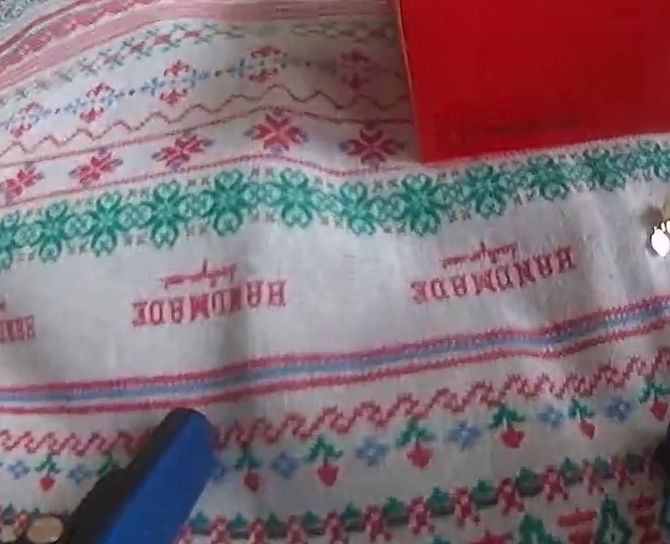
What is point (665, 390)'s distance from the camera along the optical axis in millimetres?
101

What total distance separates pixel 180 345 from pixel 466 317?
0.067 meters

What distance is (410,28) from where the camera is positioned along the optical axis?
10.9 centimetres

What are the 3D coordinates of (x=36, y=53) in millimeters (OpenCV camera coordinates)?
(-138, -94, 200)

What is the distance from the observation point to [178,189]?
5.48 inches

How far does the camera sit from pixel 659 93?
12.2 centimetres

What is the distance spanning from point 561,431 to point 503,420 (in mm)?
12

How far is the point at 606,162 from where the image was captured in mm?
133

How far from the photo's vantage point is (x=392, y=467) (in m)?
0.102

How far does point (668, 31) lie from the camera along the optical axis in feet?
0.341

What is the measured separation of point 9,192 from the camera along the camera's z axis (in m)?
0.148

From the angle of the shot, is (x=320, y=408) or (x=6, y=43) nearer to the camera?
(x=320, y=408)

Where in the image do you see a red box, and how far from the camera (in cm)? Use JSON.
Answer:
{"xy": [634, 53], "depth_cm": 11.1}

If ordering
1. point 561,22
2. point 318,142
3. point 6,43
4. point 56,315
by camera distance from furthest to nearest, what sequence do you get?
point 6,43 > point 318,142 > point 56,315 > point 561,22

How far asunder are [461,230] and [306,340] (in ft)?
0.157

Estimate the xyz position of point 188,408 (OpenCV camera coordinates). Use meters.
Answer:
(-0.031, 0.028, 0.108)

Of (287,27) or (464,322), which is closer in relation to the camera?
(464,322)
